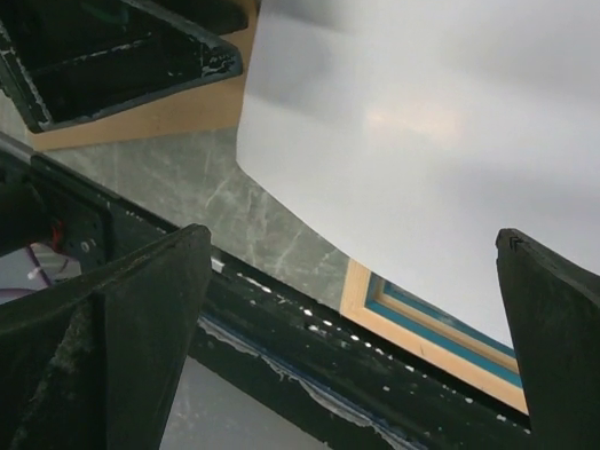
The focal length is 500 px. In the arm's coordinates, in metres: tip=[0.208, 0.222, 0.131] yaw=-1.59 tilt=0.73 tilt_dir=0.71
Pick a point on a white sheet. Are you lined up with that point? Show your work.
White sheet: at (549, 66)
Going straight down, the gripper lands at: (485, 137)
Gap right in the picture: about 0.026 m
Gap up in the picture: about 0.037 m
Picture right, in the arm's axes = (cos(yaw), sin(yaw)) = (cos(-1.59), sin(-1.59)) = (-0.019, -1.000)
Picture up, in the arm's axes = (-sin(yaw), cos(yaw)) = (1.000, -0.019)
Move = gap right * picture right + gap up * picture up = 0.026 * (-0.019, -1.000) + 0.037 * (1.000, -0.019) = (0.037, -0.027) m
Target = tip + move = (0.208, 0.222) + (0.037, -0.027) = (0.245, 0.195) m
Length of the move = sqrt(0.037^2 + (-0.027)^2) = 0.046 m
Lined up (within 0.02 m)? 0.046 >= 0.02, so no
